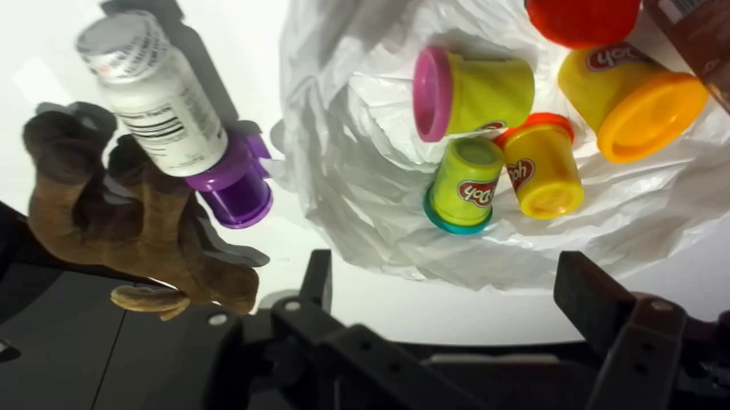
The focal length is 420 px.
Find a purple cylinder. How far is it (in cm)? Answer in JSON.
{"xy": [231, 187], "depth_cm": 27.3}
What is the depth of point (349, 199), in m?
0.26
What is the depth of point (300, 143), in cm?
23.4
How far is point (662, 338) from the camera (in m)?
0.10
